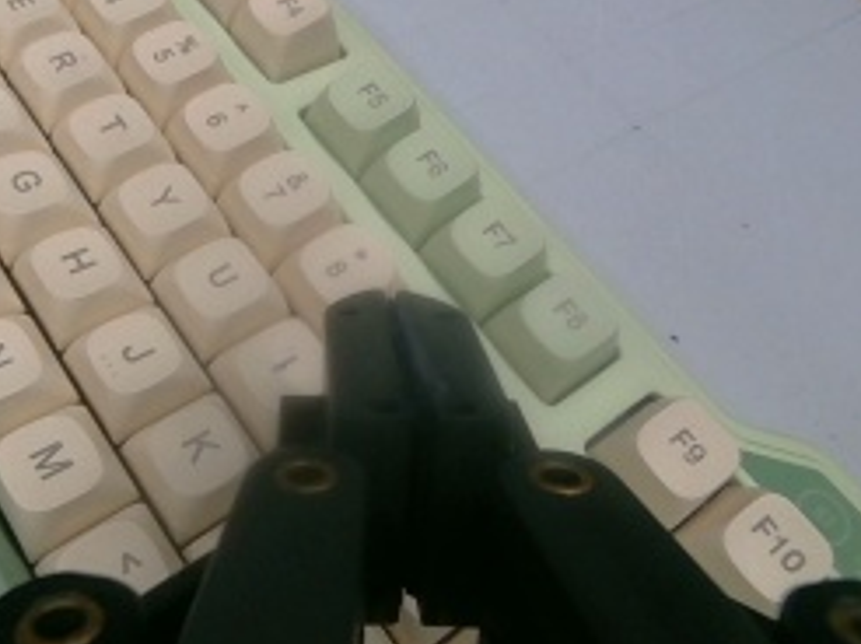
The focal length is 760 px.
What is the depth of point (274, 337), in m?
0.124
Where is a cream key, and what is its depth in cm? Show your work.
Pixel: (117, 211)
Opposite edges: (122, 240), (200, 193)
Span in the image = sqrt((200 - 122)^2 + (240 - 193)^2) = 91 px
Real span ≈ 1.6 cm
Depth = focal length * real span / span in the image = 760 * 1.6 / 91 = 13.4 cm
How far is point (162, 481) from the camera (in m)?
0.111
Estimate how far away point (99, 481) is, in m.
0.109
